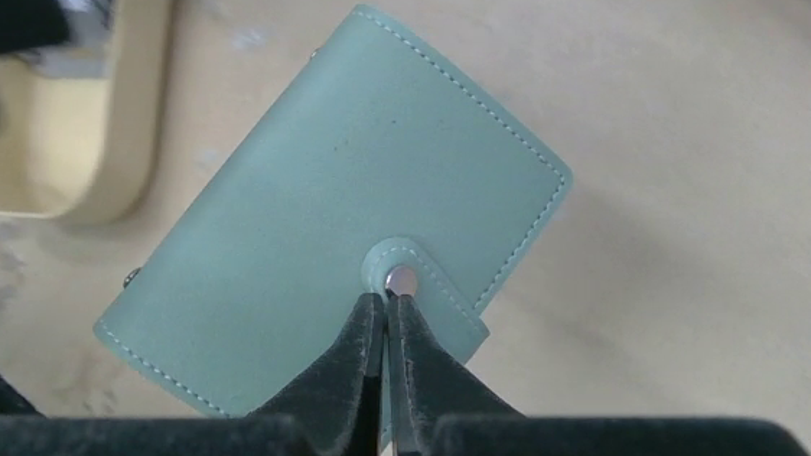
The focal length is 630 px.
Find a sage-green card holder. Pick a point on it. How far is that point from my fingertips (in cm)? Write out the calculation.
Where the fingertips would meet: pixel (386, 307), depth ≈ 15.0 cm
Sage-green card holder: pixel (387, 173), depth ≈ 15.3 cm
Forward = object depth − fingertip depth = 15.3 − 15.0 = 0.3 cm
Right of the fingertips ≈ 0.0 cm
Down from the fingertips ≈ -3.2 cm
Straight-line distance = √(forward² + right² + down²) = √(0.3² + 0.0² + (-3.2)²) = 3.2 cm
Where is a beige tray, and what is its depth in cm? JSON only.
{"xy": [64, 153], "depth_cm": 37.6}
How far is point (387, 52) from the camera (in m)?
0.153
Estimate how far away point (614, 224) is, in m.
0.262
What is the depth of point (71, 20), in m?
0.164
